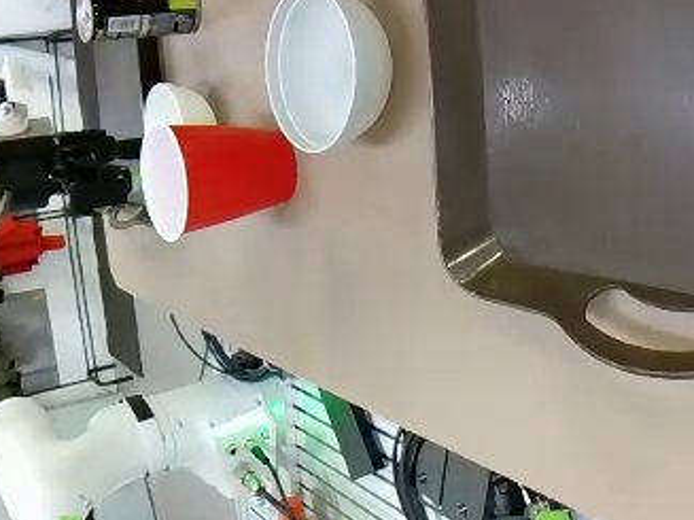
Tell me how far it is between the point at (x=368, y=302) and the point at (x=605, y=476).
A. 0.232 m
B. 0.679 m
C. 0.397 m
A
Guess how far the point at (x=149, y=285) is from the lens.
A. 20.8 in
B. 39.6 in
B
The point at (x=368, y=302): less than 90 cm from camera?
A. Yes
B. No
A
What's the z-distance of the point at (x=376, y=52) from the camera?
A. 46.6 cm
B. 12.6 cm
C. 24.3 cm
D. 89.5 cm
A
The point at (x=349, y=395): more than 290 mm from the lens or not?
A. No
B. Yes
B
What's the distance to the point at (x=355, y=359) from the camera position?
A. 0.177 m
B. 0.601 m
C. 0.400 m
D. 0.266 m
B
